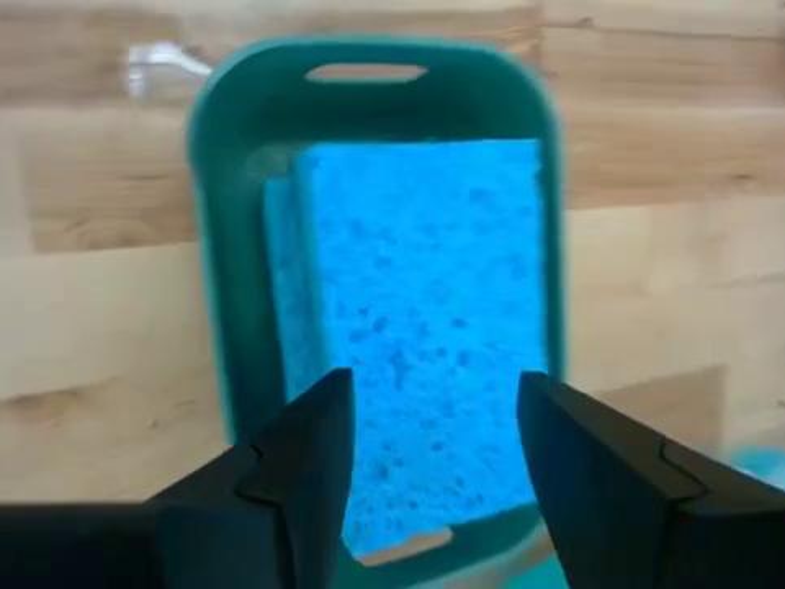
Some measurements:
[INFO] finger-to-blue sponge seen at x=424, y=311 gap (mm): 30
